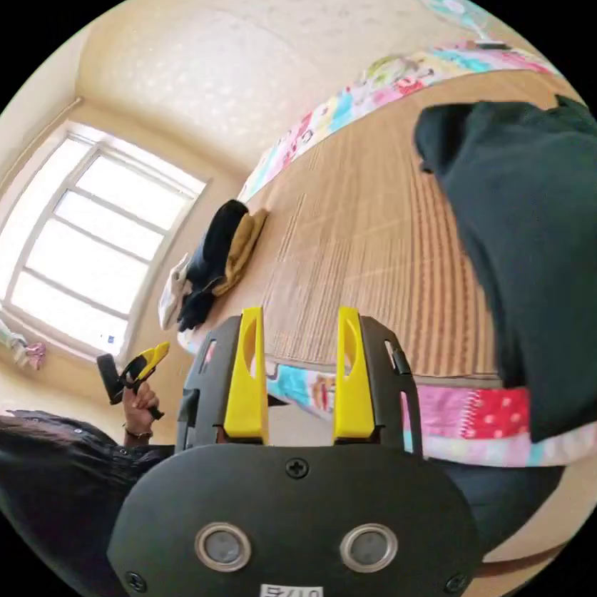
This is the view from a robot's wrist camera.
Point (413, 309) appears at a camera distance of twenty-three centimetres.
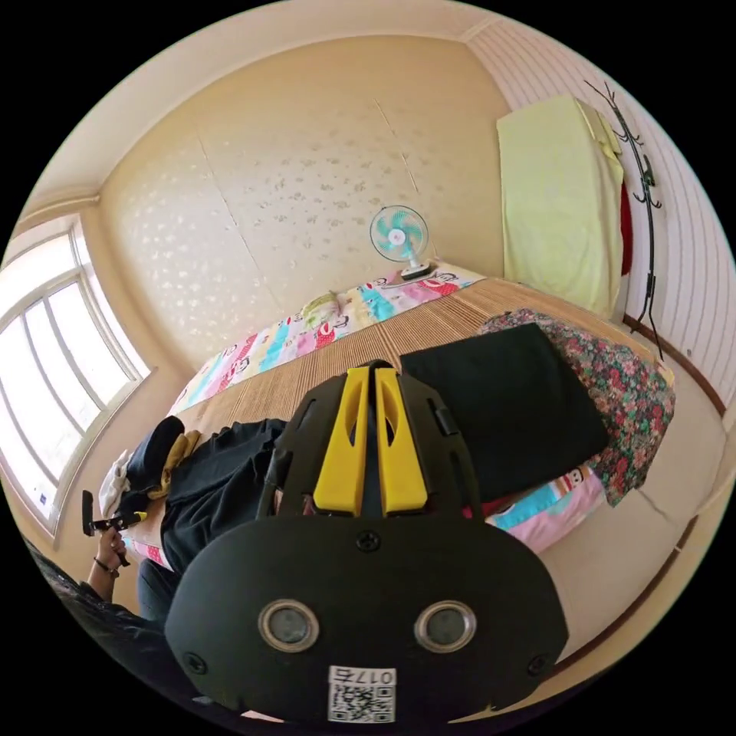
Point (318, 231) appears at a camera distance of one hundred thirty-one centimetres.
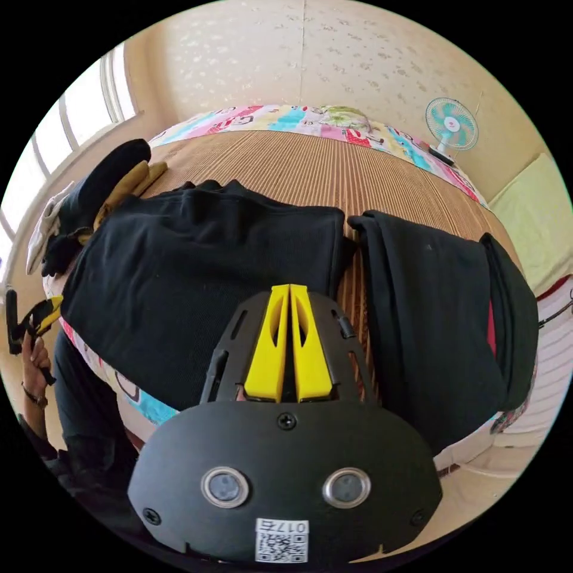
Point (423, 340) appears at a camera distance of sixteen centimetres.
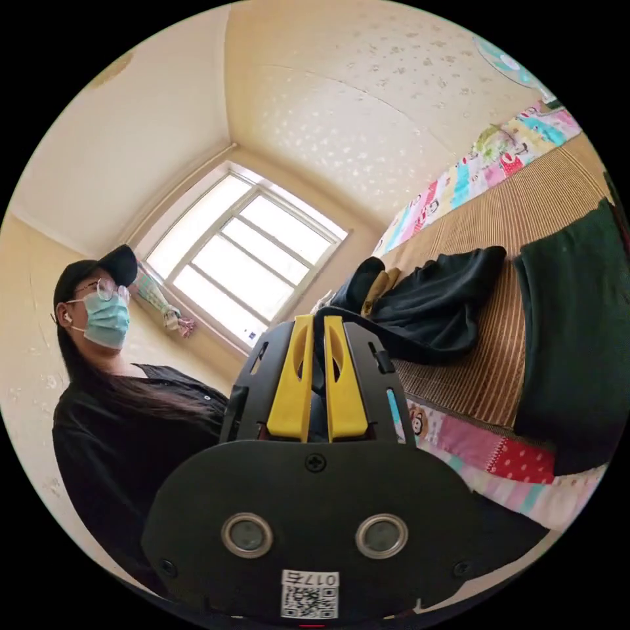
Point (222, 203) appears at a camera distance of two hundred fourteen centimetres.
